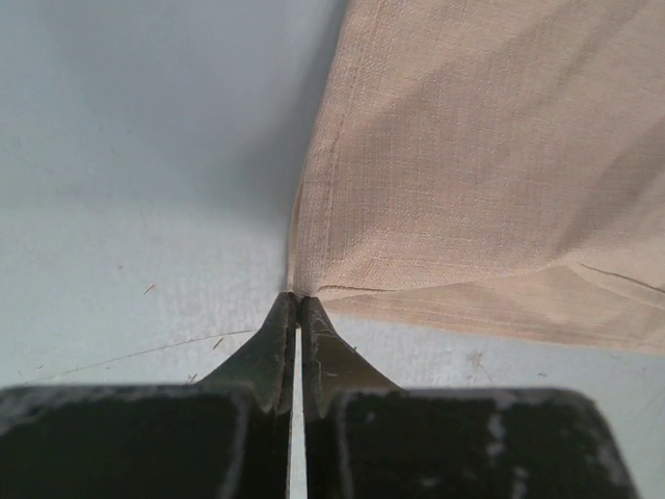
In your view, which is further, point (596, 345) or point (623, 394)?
point (623, 394)

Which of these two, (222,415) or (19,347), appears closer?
(222,415)

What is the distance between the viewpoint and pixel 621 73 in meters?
0.193

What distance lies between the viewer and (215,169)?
153mm

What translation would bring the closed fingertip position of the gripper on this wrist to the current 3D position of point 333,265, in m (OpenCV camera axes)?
(0.010, -0.012, 0.022)

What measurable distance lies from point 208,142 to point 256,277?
0.056 m

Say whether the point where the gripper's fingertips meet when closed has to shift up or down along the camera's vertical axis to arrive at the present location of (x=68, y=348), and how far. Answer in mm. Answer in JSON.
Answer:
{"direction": "down", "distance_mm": 19}

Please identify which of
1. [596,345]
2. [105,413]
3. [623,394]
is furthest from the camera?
[623,394]

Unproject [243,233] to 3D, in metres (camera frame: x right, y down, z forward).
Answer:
(-0.034, -0.006, 0.166)

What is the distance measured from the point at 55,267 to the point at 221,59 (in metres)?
0.090

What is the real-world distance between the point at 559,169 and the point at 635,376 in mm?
188

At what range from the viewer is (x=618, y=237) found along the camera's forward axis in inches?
8.68

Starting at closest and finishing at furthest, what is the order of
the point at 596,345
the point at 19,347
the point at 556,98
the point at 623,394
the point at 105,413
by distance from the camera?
the point at 105,413 → the point at 19,347 → the point at 556,98 → the point at 596,345 → the point at 623,394

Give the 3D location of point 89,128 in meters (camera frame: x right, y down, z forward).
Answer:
(-0.075, -0.038, 0.134)

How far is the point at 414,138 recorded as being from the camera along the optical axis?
17.2cm

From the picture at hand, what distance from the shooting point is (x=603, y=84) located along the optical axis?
0.192 m

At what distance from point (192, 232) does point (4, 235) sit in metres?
0.060

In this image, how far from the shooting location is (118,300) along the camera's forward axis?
160 mm

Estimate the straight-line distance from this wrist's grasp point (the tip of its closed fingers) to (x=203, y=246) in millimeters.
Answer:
45

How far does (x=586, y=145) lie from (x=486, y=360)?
0.118 meters

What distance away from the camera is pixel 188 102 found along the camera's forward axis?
14.1 centimetres

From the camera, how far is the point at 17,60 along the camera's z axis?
0.395 ft

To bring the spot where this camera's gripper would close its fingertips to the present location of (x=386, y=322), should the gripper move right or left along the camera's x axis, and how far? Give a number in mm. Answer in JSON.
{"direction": "right", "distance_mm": 35}

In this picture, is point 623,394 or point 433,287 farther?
point 623,394

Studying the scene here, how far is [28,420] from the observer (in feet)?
0.102

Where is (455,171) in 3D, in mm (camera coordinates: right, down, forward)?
(49, -31, 181)

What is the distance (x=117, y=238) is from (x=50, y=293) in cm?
3.1
